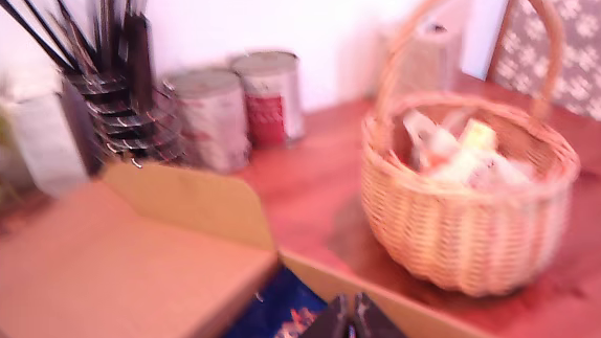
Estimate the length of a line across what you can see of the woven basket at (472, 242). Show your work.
Actual span ~ 19.0 cm
Edges: (363, 132), (555, 132)
Apparent span = 555 - 363 = 192 px
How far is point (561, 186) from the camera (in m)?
0.393
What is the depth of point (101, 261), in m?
0.423
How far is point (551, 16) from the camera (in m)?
0.412
